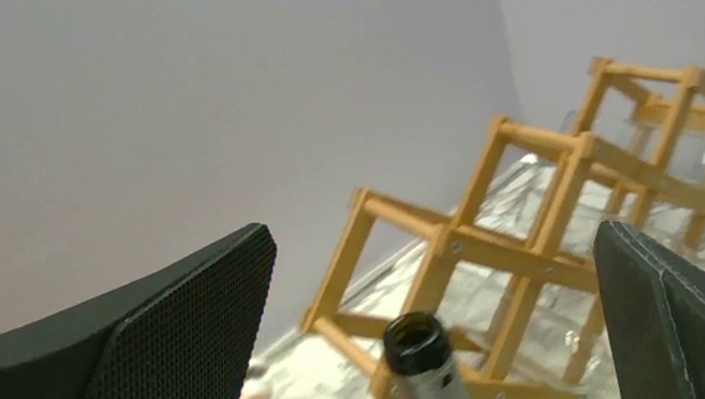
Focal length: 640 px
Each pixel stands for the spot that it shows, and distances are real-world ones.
Prompt: How far is it from point (x=494, y=396) over to point (x=6, y=41)?
Response: 19.7 in

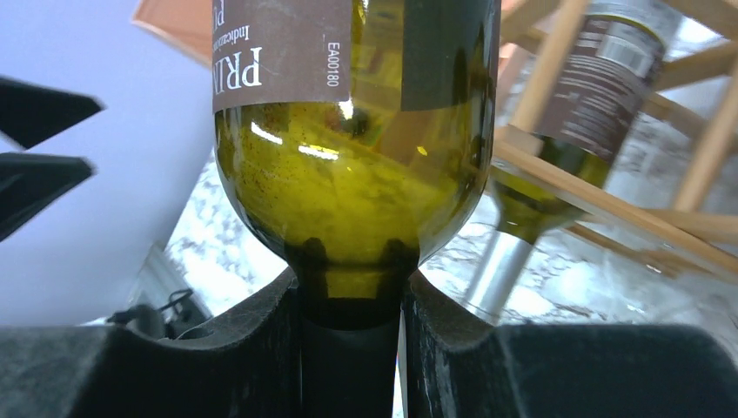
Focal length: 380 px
Prompt: How far is it from point (x=395, y=171) over to point (x=614, y=110)?
Response: 7.8 in

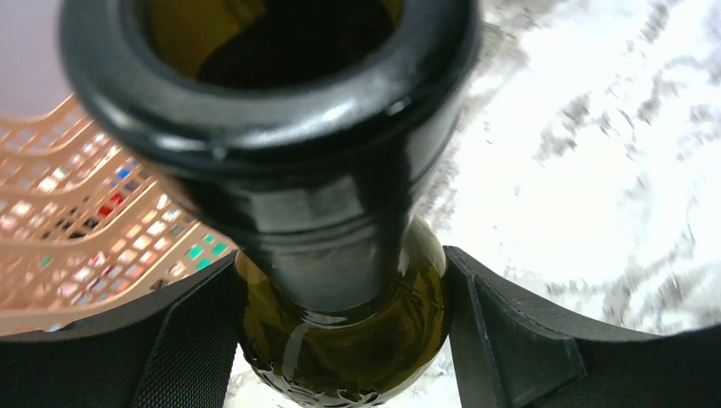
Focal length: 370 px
Prompt: How far is it from point (x=573, y=331) over to point (x=600, y=182)?
Response: 12.0 in

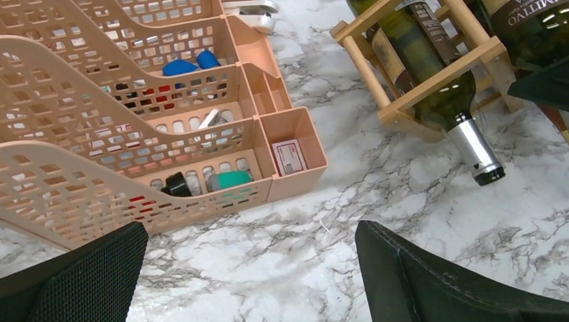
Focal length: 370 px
Prompt: How far is it from point (x=143, y=163) over to point (x=553, y=278)?
Response: 22.5 in

